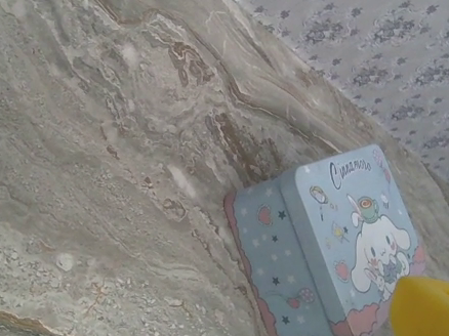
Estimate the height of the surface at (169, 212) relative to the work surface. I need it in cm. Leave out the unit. 0.0
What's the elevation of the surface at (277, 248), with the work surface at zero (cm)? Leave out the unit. 3.8
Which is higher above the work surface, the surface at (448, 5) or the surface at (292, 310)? surface at (448, 5)
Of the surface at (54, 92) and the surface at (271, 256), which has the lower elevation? surface at (54, 92)
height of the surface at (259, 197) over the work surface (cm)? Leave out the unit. 3.7
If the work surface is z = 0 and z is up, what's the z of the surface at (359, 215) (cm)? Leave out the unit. 7.6
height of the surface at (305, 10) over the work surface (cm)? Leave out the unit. 3.7
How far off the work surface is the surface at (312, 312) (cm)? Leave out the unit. 4.9
